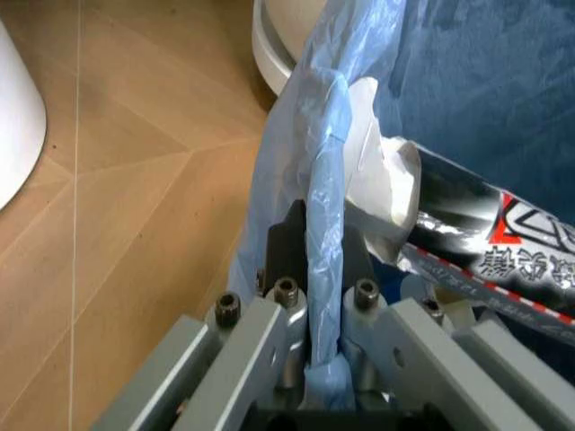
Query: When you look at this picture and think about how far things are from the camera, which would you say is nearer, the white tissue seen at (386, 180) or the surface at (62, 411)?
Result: The white tissue seen at (386, 180), by the look of it.
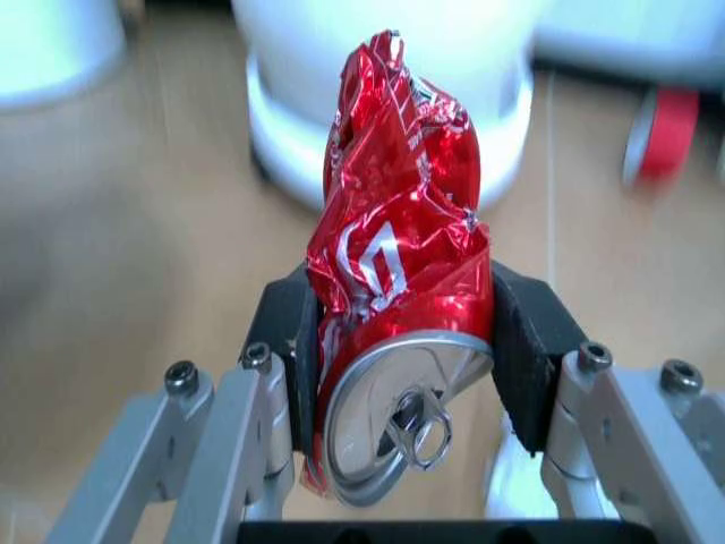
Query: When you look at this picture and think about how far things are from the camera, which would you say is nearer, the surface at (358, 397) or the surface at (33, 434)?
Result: The surface at (358, 397), by the look of it.
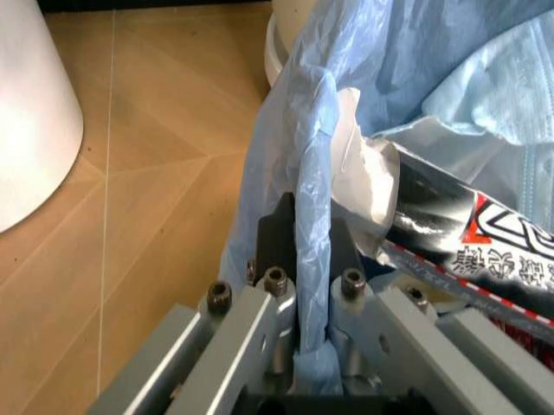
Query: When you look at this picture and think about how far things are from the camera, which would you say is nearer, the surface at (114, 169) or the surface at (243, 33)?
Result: The surface at (114, 169), by the look of it.
